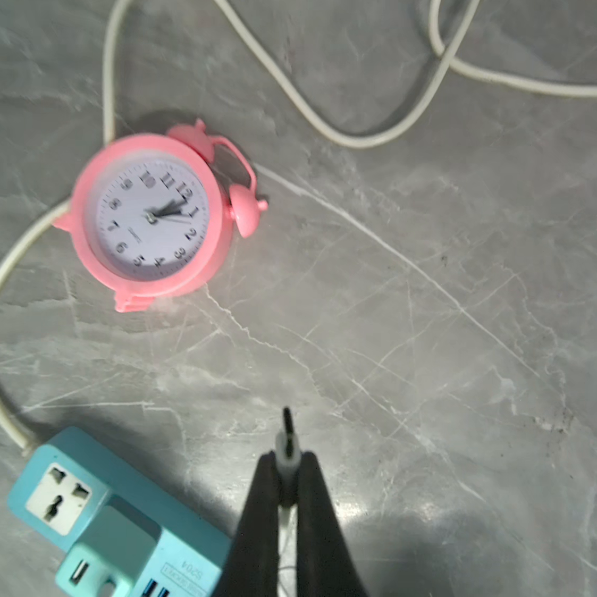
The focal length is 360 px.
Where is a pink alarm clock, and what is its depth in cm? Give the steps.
Position in the image: (150, 219)
Edge pixels: (84, 265), (241, 153)
Apparent size = sqrt((241 - 84)^2 + (265 - 153)^2) = 193 px
Actual size: about 13.3 cm
Distance from the camera = focal length * actual size / apparent size = 360 * 13.3 / 193 = 24.8 cm
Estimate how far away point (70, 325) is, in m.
0.268
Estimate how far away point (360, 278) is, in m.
0.271
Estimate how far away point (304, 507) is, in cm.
7.4
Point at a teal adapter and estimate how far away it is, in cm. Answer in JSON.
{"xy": [140, 545], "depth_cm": 21.7}
